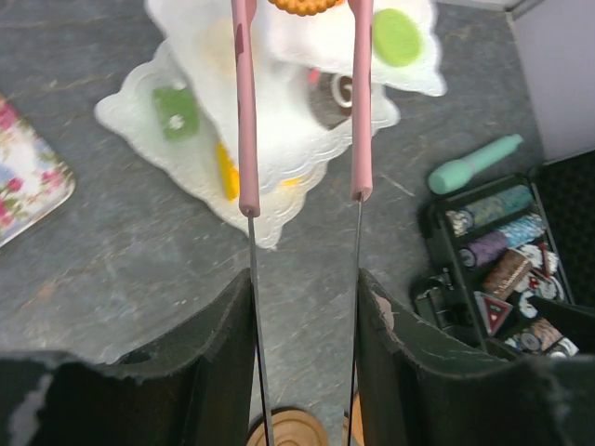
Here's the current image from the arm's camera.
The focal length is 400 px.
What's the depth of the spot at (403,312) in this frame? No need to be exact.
4 inches
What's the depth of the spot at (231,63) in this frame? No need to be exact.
14 inches
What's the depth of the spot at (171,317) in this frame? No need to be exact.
18 inches
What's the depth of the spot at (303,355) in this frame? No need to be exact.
20 inches
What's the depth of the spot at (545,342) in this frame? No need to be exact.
23 inches
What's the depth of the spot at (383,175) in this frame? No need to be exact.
23 inches
